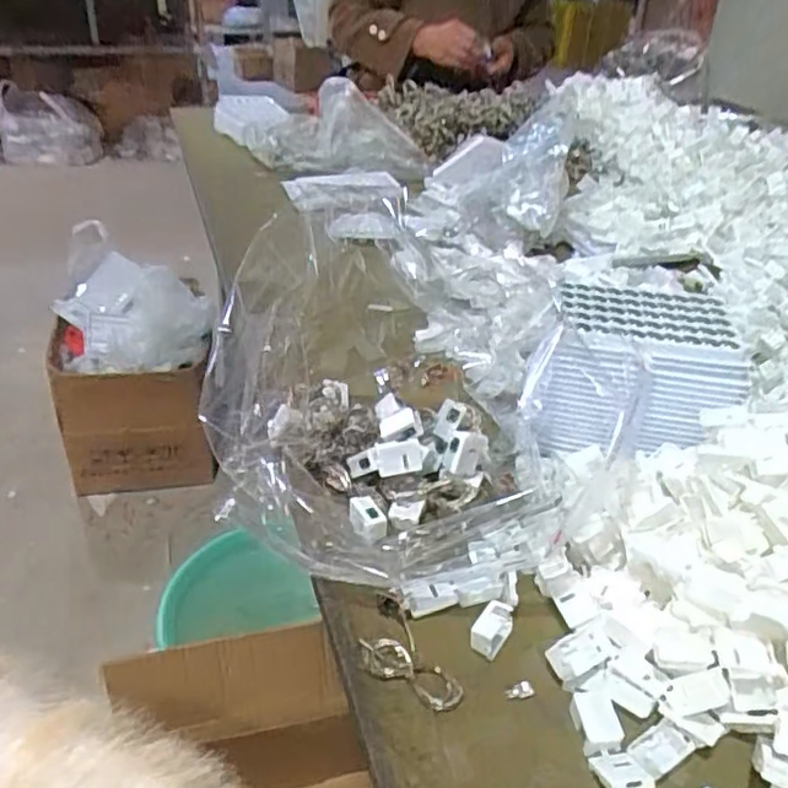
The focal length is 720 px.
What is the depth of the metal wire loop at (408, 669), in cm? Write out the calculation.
Endpoints: (358, 642), (461, 701)
Actual span: about 5.9 cm
Span in pixels = sqrt((461 - 358)^2 + (701 - 642)^2) = 119 px
Distance = focal length * actual span / span in pixels = 720 * 5.9 / 119 = 35.7 cm
